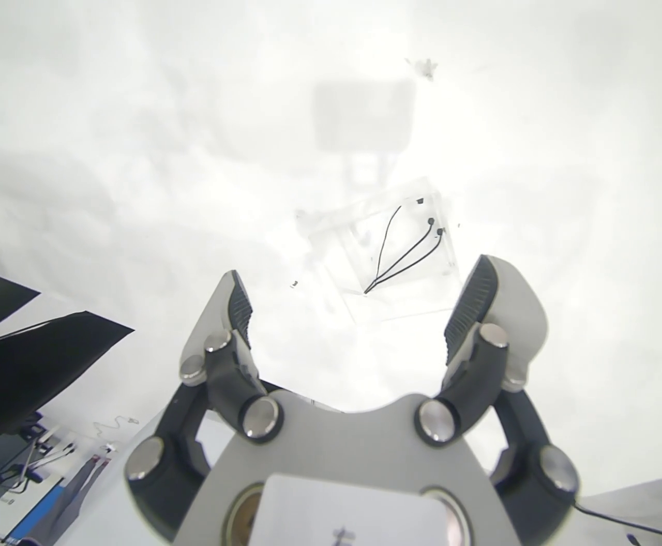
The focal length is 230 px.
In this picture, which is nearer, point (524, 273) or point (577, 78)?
point (577, 78)

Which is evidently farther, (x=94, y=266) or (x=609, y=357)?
(x=94, y=266)

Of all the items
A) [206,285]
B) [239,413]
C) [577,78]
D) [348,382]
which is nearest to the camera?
[239,413]

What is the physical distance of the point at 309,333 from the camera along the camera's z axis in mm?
277

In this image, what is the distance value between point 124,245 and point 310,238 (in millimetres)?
222

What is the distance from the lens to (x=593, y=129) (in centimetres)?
13.9

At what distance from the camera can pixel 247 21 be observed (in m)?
0.15

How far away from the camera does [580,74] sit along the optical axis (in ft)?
0.42

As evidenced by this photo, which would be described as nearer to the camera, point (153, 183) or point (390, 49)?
point (390, 49)

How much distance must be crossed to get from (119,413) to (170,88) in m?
3.37

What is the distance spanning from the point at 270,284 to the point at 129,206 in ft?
0.52

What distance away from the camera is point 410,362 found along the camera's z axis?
268 mm

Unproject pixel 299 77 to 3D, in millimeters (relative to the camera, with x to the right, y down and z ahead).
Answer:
(-35, -120, 155)

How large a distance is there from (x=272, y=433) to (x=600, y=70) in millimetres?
226

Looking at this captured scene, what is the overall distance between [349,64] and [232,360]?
17.5 cm

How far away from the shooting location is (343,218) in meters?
0.20

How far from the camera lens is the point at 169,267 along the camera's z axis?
0.26 meters

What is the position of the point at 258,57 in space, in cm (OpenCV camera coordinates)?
(-6.1, -13.2, 15.3)

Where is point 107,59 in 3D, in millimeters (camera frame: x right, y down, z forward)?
(-181, -146, 170)

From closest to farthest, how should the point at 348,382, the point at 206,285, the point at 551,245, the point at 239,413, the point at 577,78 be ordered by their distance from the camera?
the point at 239,413
the point at 577,78
the point at 551,245
the point at 206,285
the point at 348,382

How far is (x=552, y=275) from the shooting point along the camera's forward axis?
188 mm

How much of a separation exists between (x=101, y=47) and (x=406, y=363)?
389 millimetres

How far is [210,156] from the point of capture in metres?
0.19
